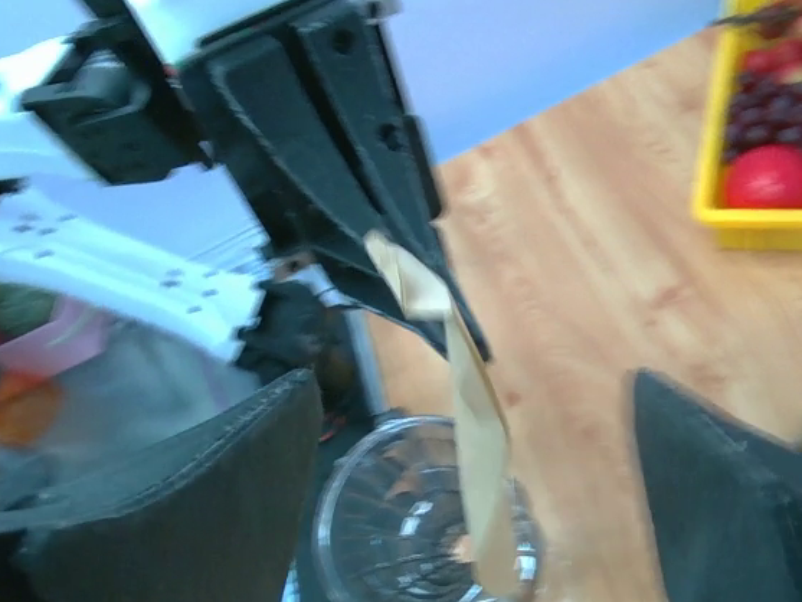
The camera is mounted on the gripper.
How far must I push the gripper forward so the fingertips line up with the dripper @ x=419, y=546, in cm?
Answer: About 3 cm.
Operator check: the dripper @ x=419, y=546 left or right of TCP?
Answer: Should be left.
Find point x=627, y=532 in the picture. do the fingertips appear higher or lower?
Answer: The fingertips are higher in the picture.
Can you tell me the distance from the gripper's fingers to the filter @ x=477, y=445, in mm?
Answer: 16 mm away.
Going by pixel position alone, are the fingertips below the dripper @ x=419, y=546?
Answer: No.
